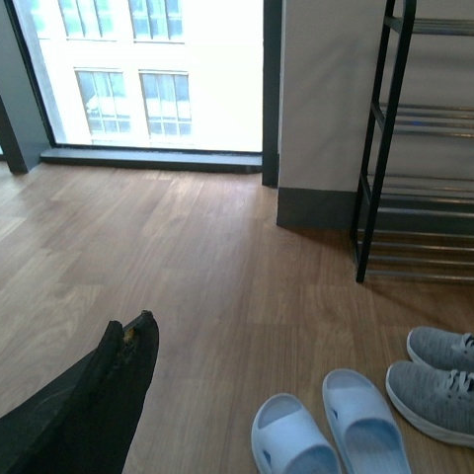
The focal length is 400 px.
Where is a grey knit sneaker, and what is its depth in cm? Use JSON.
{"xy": [440, 402], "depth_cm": 58.8}
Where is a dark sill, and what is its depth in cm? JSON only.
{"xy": [205, 162], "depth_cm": 144.8}
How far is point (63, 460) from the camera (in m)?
0.06
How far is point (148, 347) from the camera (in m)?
0.09
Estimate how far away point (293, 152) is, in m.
1.00
